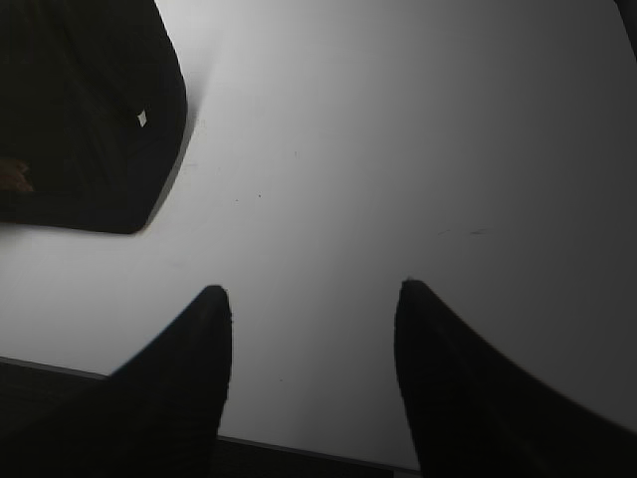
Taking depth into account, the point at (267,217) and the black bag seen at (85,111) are 6 inches apart.
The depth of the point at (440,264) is 15 inches.
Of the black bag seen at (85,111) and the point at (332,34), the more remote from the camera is the point at (332,34).
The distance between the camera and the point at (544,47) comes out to 21 inches.
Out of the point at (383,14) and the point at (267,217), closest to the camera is the point at (267,217).
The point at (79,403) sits 3 inches from the camera.
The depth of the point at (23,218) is 15 inches.
